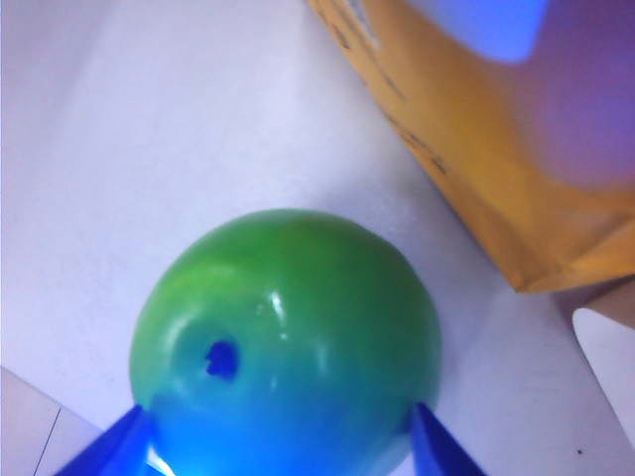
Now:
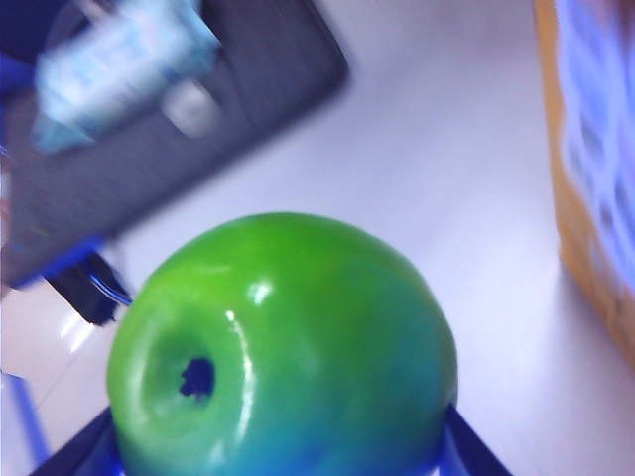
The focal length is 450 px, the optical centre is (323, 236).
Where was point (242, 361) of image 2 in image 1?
moved
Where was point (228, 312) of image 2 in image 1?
moved
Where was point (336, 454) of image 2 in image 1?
moved
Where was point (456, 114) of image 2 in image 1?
out of view
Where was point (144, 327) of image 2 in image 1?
moved
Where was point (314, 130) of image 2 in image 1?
out of view
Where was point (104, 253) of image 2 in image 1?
out of view
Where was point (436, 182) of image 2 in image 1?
out of view
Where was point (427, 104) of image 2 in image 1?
out of view
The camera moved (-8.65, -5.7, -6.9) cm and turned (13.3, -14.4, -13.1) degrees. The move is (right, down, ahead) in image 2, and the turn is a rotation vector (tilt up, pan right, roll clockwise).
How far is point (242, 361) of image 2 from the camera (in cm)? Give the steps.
In image 1: it moved, so can't triangulate
Depth: about 7.5 cm
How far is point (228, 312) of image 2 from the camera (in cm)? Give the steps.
In image 1: it moved, so can't triangulate
Depth: about 7.8 cm
